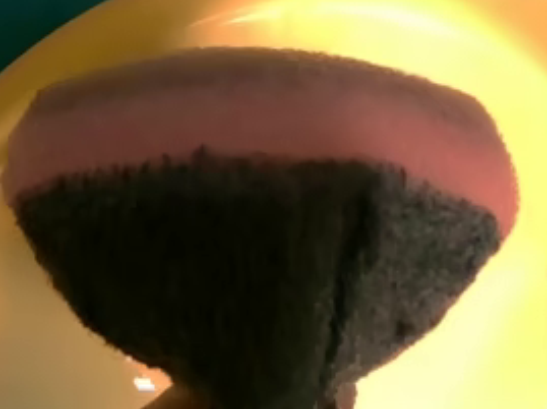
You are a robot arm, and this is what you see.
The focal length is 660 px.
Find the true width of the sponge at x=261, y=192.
Probably around 0.047 metres.
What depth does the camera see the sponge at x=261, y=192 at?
Maybe 0.067 metres.
